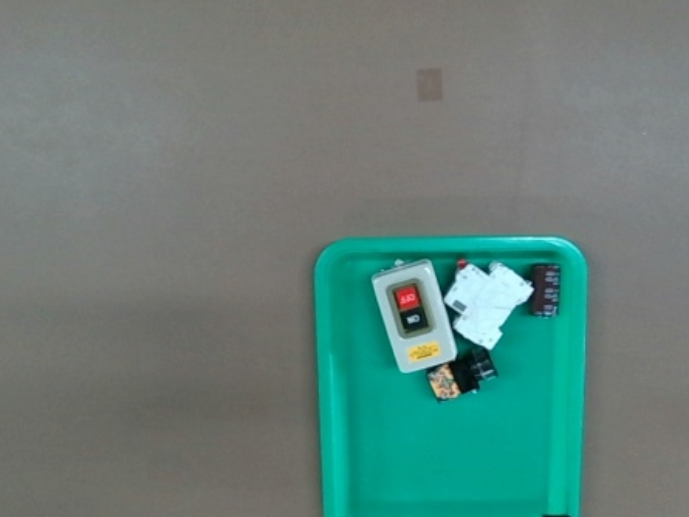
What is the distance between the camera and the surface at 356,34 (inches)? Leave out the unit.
23.1
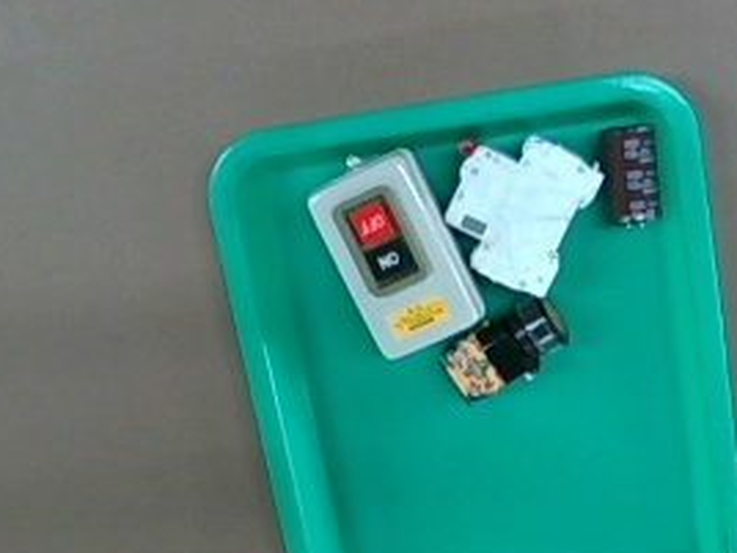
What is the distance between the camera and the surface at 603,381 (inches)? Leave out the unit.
23.6
